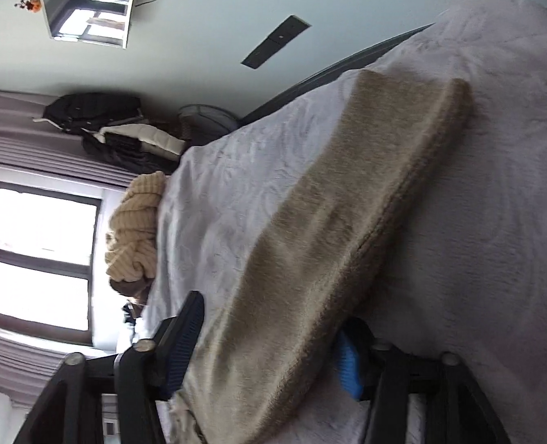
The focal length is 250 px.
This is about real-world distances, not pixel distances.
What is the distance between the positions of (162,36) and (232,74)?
1.476ft

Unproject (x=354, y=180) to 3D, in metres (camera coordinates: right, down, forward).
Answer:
(0.041, -0.021, 0.123)

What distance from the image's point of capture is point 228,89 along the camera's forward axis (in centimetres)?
133.5

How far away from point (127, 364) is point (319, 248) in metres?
0.105

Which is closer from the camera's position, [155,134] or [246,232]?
[246,232]

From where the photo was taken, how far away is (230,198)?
0.859 ft

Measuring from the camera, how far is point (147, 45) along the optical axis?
90.0 cm

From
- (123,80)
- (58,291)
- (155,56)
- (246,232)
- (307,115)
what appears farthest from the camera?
(58,291)

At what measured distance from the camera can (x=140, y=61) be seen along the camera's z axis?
1021 millimetres

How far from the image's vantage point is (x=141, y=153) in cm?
145.0

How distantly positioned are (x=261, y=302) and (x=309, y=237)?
5.9 cm

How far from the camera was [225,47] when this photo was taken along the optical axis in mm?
956

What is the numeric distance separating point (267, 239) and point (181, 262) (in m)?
0.164

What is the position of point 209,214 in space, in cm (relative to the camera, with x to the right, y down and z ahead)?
(-7.4, -0.9, 28.7)

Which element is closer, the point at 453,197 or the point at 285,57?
the point at 453,197

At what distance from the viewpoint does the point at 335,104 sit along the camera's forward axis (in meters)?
0.156

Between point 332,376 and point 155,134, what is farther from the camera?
point 155,134

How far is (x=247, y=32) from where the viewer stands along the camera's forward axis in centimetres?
84.9

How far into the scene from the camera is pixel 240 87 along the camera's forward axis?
1.315 metres

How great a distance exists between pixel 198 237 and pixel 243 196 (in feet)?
0.281

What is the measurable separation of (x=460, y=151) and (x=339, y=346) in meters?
0.096

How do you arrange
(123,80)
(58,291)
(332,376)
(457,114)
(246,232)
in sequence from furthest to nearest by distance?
(58,291) > (123,80) > (246,232) > (332,376) > (457,114)

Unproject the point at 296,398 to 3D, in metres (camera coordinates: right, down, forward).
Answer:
(0.014, 0.094, 0.110)
